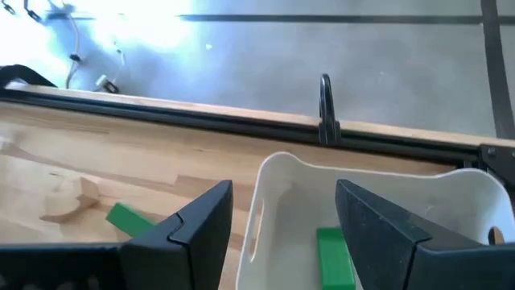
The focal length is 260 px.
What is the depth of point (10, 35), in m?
2.406
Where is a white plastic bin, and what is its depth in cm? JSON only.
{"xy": [460, 198], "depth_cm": 23.9}
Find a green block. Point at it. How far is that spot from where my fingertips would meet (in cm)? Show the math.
Where the fingertips would meet: at (287, 190), depth ≈ 10.9 cm
Green block: at (124, 217), depth ≈ 32.5 cm
Forward = object depth - fingertip depth = 32.5 - 10.9 = 21.6 cm
Right of the fingertips ≈ -18.3 cm
Down from the fingertips ≈ 7.1 cm
Total distance = √(forward² + right² + down²) = √(21.6² + (-18.3)² + 7.1²) = 29.2 cm
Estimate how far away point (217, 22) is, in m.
1.932
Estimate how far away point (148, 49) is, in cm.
193.7
